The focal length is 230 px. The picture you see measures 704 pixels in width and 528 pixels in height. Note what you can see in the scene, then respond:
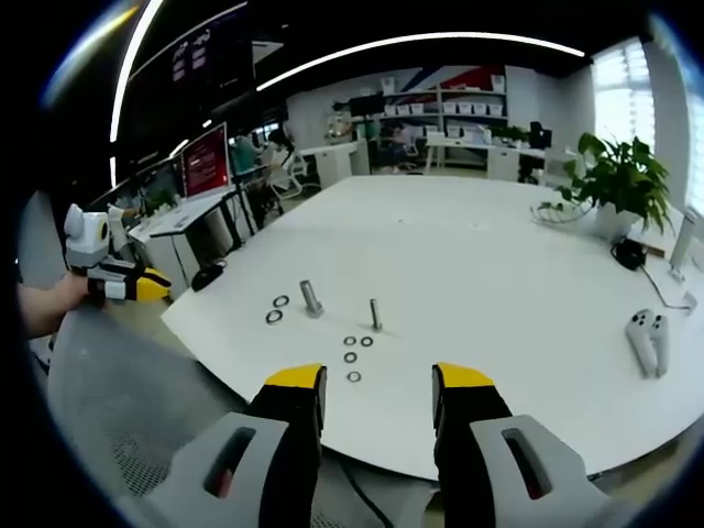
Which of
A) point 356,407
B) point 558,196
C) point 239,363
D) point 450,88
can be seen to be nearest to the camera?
point 356,407

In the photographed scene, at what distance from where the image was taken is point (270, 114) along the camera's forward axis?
171.00 inches

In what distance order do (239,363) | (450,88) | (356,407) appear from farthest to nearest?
(450,88)
(239,363)
(356,407)

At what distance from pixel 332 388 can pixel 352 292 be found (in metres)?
0.197

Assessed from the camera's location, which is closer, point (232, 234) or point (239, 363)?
point (239, 363)

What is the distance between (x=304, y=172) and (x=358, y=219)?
3.501 m

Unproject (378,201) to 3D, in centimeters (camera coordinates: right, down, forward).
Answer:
(3.3, -22.9, 83.3)

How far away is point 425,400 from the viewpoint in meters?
0.240

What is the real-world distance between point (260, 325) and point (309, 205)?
2.122 feet

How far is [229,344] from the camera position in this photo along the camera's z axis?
1.131 feet

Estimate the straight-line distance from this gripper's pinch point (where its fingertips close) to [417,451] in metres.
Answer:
0.163

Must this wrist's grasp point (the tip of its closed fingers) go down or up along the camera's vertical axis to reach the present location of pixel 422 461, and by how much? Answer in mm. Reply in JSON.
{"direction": "down", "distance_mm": 153}

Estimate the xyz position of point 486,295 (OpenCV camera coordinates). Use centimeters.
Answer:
(20.5, 5.4, 37.1)

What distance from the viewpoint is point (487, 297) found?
14.46 inches

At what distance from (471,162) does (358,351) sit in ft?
16.097

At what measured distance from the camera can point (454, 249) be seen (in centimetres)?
50.8

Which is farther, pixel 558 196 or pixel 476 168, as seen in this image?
pixel 476 168

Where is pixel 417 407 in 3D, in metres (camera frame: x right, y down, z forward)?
(0.056, 0.169, 0.234)

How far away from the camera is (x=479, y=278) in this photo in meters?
0.411

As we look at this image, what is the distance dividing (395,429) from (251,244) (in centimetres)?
67.0

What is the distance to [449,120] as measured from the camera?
398.3 cm

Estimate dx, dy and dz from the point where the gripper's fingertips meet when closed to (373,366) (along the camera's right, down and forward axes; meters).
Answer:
(-0.006, 0.083, 0.165)

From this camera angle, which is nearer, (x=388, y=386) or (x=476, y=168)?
(x=388, y=386)

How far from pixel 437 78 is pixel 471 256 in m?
5.210

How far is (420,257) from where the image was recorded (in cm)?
49.4

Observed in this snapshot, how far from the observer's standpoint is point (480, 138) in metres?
2.498

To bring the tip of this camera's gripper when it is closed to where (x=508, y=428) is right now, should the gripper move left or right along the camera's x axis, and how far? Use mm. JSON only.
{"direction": "right", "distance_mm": 32}
